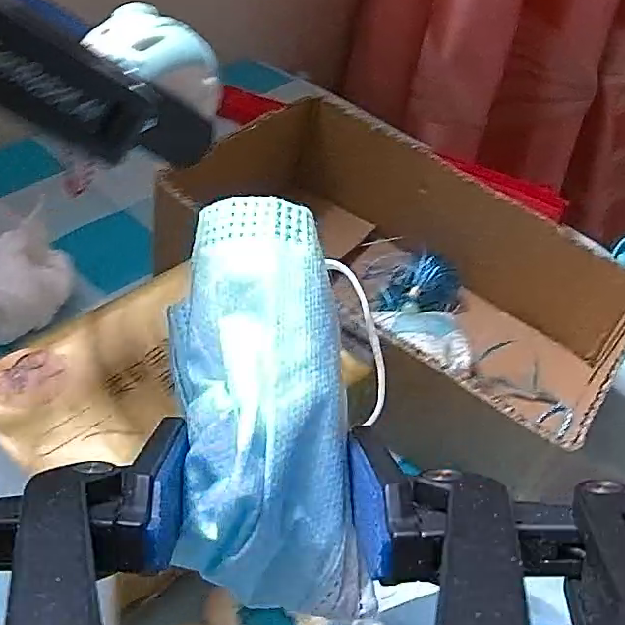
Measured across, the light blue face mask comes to 2.9 cm.
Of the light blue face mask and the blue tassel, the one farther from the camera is the blue tassel.
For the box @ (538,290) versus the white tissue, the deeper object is the box.
